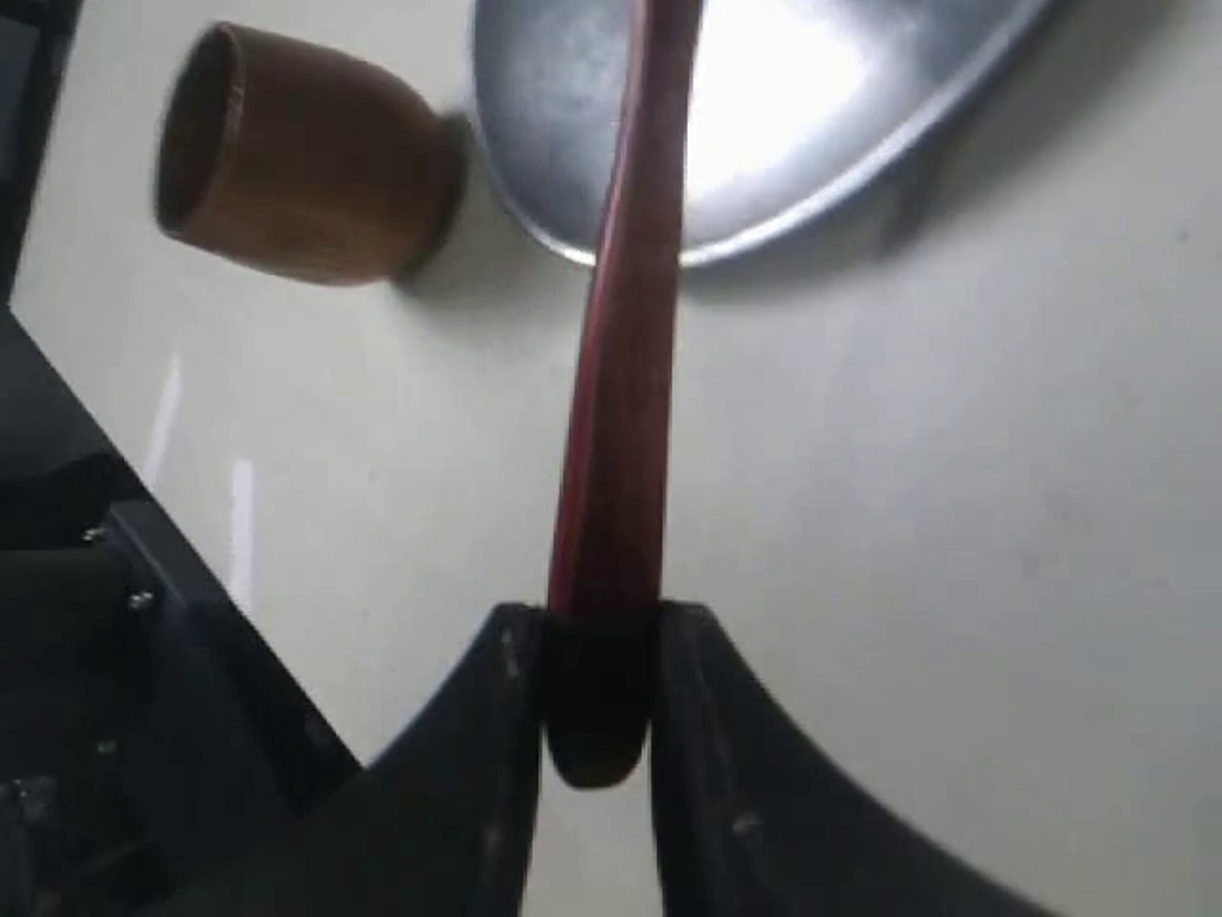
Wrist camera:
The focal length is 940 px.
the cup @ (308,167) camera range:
0.27 m.
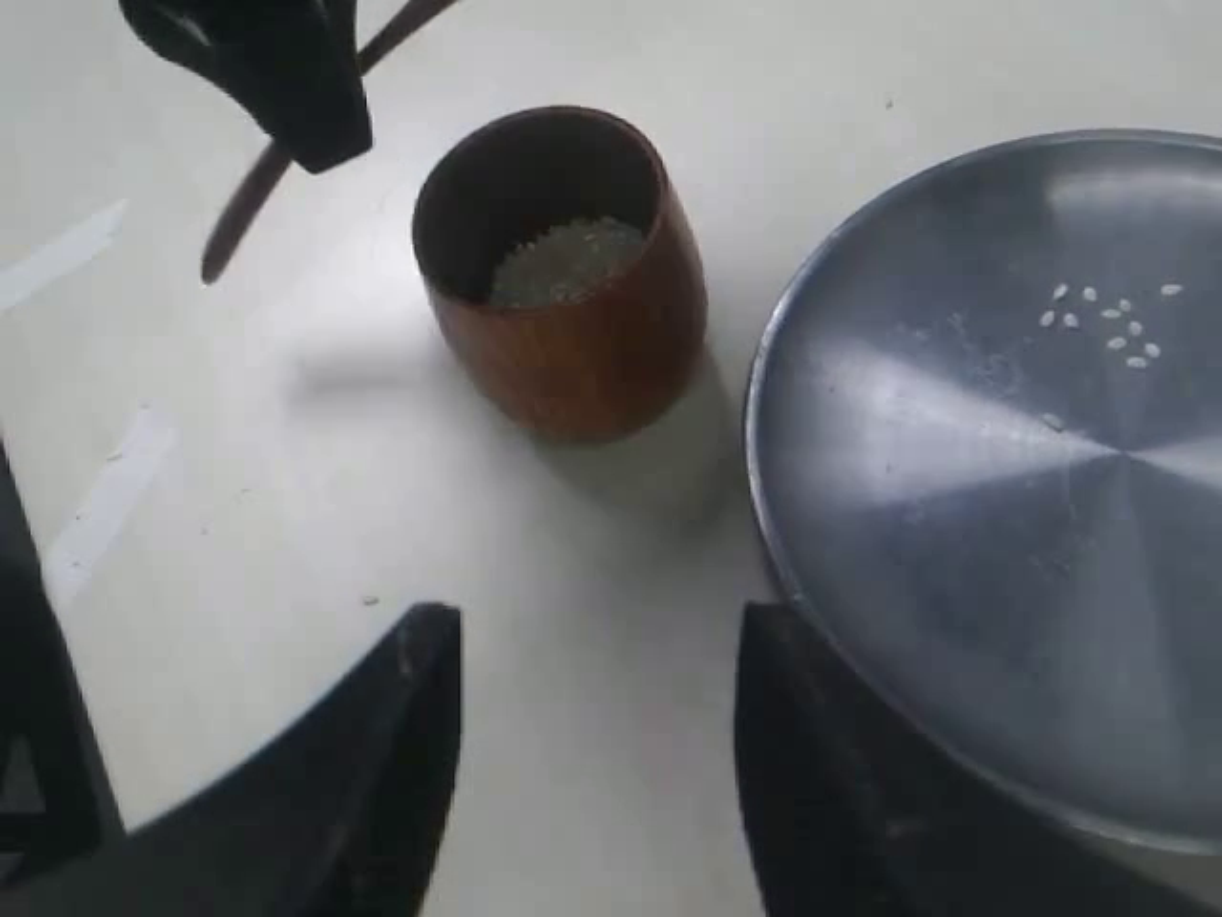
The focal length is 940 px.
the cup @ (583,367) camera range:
0.23 m.
